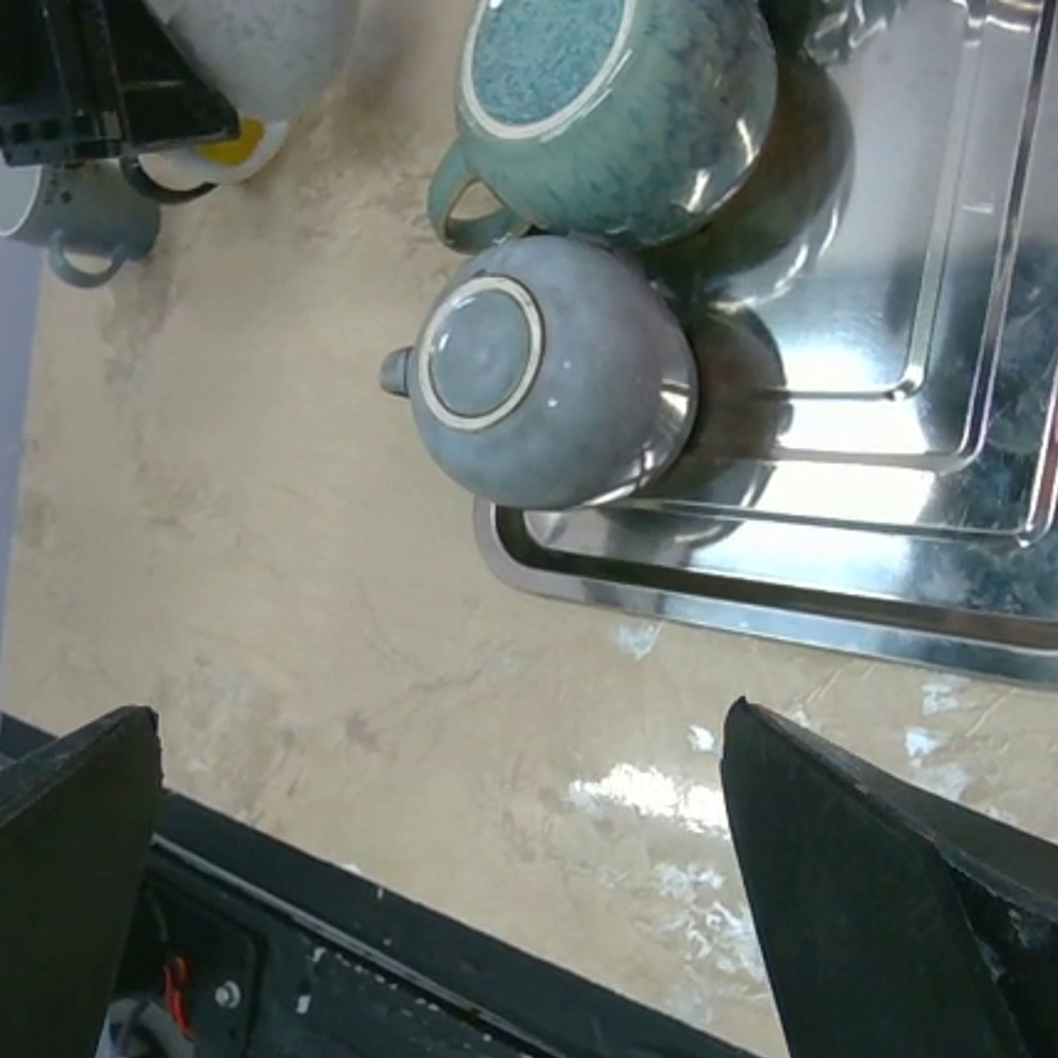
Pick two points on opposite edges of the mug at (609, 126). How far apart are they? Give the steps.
Physical span: about 10.8 cm
Edges: (459, 126), (769, 126)
Apparent span = 769 - 459 = 310 px
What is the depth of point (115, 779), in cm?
13.0
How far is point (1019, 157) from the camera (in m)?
0.303
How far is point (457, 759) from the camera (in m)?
0.445
